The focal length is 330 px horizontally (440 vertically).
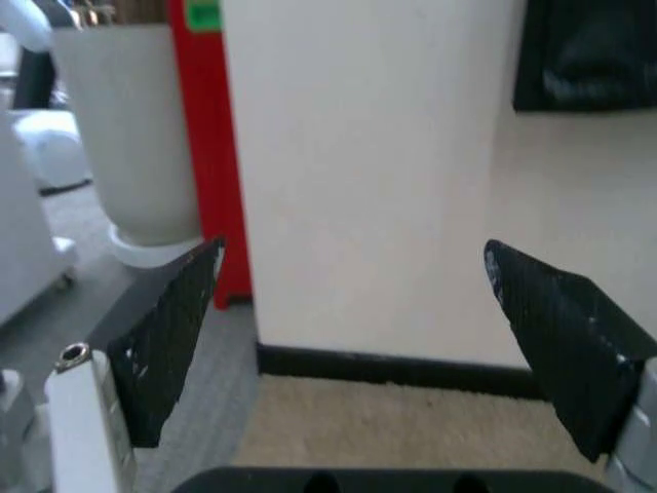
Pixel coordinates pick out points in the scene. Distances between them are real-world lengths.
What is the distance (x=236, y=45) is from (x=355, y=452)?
20.41 inches

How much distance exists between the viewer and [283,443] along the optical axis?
1.904 feet

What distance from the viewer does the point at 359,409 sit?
0.62 meters

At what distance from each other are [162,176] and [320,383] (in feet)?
1.69

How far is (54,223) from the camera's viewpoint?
1254mm

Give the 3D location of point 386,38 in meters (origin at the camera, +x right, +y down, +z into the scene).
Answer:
(0.084, -0.212, 0.452)

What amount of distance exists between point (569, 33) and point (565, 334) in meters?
0.40

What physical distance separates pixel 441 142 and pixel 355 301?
0.25 metres

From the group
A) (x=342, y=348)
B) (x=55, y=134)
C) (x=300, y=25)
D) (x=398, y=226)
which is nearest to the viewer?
(x=300, y=25)

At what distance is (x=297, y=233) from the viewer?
1.889 ft

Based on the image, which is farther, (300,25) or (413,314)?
(413,314)

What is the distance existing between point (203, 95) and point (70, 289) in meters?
0.65

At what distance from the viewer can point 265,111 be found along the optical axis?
1.680 ft

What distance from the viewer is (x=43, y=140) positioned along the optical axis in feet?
4.66

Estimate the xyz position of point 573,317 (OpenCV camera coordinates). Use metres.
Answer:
(0.065, 0.014, 0.086)

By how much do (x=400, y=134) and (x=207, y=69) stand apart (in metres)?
0.39

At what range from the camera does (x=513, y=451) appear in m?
0.55

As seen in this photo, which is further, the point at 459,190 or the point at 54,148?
the point at 54,148

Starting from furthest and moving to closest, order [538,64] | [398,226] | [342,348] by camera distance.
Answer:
[342,348], [398,226], [538,64]

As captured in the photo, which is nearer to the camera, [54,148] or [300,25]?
[300,25]

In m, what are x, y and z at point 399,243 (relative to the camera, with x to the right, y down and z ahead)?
(0.124, -0.004, 0.553)

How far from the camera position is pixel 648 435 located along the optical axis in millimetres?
71

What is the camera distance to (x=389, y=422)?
0.59 metres
